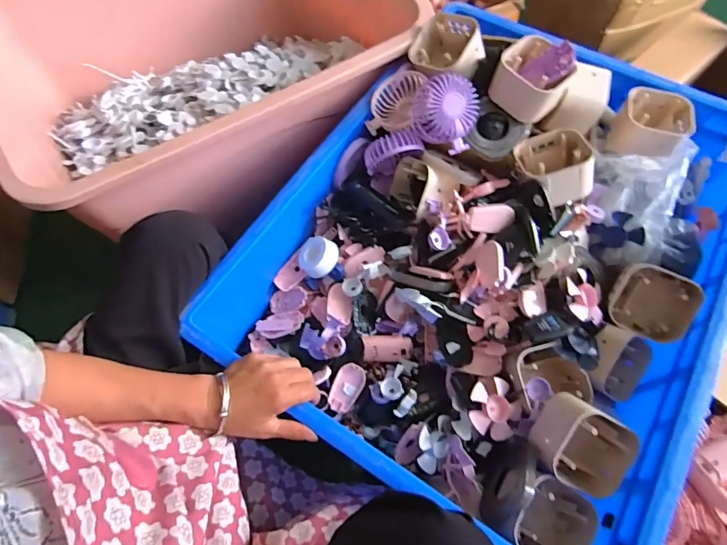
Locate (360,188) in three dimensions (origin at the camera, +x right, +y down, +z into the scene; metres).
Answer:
(-0.005, -0.125, 0.624)

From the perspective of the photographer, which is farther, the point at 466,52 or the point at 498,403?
the point at 466,52

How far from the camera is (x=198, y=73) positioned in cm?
81.5

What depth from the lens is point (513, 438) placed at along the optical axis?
20.67 inches

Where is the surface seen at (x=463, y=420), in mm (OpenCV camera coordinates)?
(127, 189, 539)

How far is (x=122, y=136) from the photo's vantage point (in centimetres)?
76.7

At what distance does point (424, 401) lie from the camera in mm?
575

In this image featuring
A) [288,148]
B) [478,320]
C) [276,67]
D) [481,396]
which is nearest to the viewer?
[481,396]

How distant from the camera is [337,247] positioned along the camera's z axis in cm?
63.0

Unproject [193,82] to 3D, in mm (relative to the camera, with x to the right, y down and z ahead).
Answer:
(-327, -366, 813)

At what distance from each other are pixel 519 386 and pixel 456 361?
0.085 meters

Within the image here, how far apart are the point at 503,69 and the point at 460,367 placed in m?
0.407

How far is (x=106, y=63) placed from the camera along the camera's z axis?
2.809 feet

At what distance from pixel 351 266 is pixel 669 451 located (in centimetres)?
42.6

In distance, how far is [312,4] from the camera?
0.905 metres

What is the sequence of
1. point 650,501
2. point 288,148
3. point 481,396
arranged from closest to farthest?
point 650,501 < point 481,396 < point 288,148

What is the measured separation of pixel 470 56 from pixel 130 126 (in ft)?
1.974

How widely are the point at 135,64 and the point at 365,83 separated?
22.01 inches

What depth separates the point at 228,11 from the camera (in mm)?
911

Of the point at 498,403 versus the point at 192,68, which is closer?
the point at 498,403

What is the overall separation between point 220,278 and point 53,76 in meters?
0.634

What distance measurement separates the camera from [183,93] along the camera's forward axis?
817mm

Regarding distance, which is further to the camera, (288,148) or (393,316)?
(288,148)
